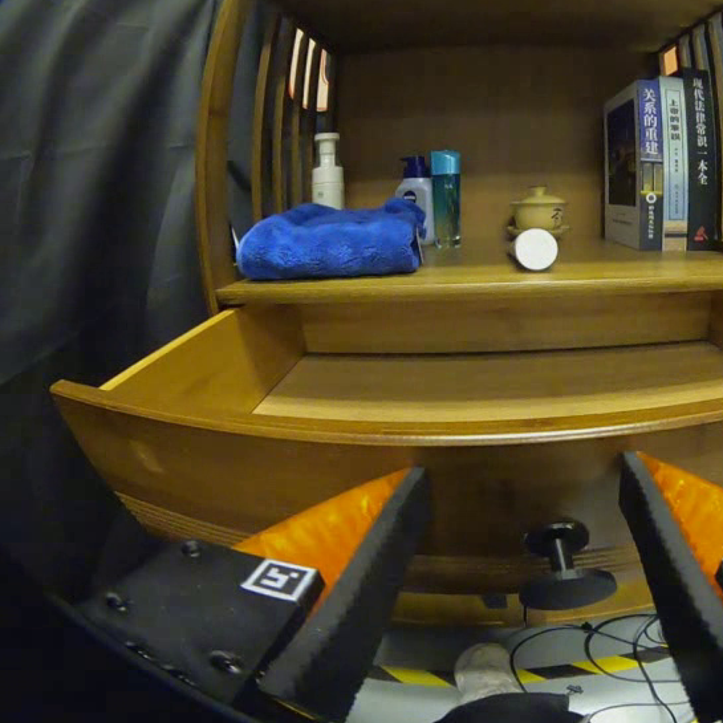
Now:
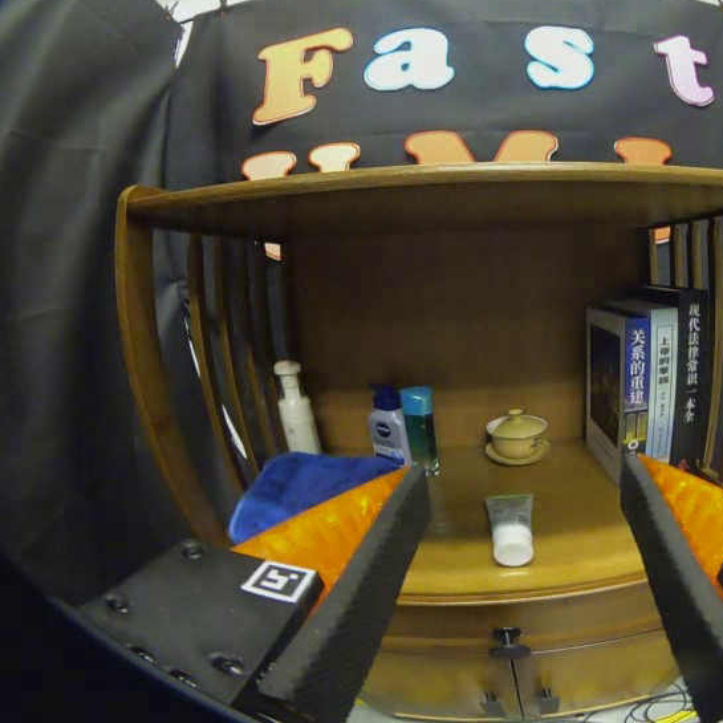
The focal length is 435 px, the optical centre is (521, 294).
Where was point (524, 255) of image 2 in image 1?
[548, 66]
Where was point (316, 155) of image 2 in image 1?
hidden
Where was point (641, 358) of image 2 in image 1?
[653, 112]
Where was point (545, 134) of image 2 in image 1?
hidden
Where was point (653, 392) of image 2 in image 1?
[666, 146]
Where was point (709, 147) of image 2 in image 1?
out of view
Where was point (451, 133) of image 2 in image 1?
hidden
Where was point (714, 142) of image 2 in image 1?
out of view
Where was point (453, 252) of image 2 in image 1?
[485, 61]
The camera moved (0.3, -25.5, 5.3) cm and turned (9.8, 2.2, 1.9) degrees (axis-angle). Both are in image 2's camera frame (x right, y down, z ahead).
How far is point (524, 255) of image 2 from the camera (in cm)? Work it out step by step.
In image 1: (548, 66)
Lens distortion: too large to triangulate
Estimated depth ≈ 64.1 cm
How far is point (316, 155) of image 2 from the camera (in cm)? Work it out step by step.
In image 1: hidden, so can't triangulate
Estimated depth ≈ 95.9 cm
